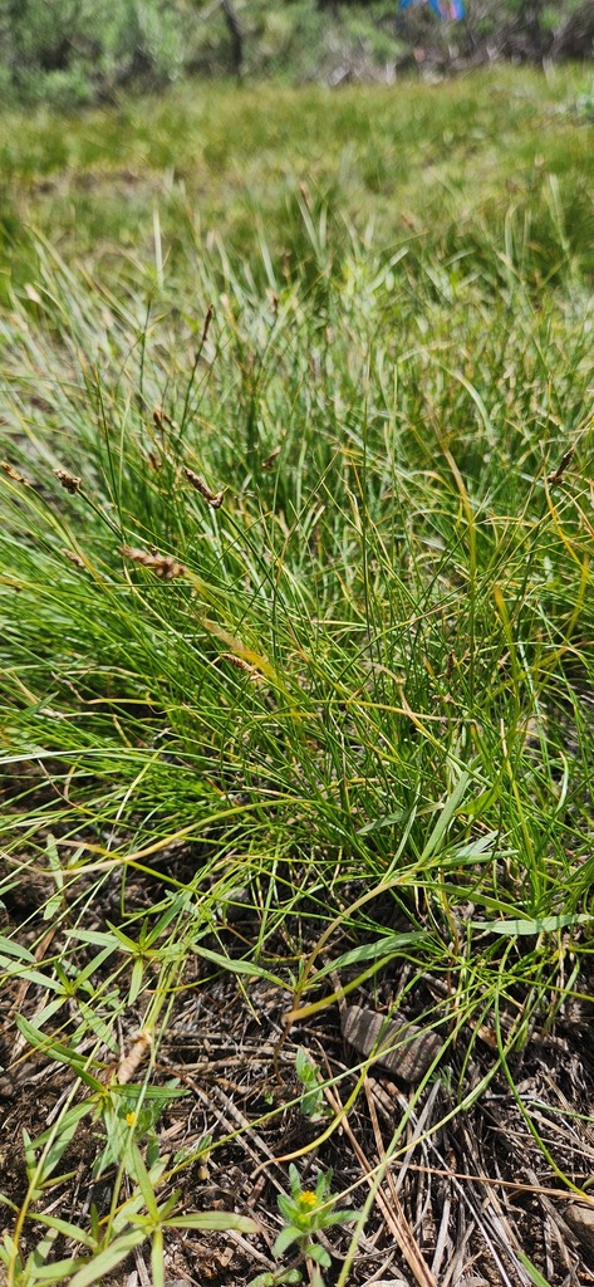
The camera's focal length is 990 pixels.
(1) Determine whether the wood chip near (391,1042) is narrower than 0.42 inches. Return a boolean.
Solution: False
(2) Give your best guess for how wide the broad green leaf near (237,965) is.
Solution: 0.2 inches
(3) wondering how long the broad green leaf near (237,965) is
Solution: 1.6 inches
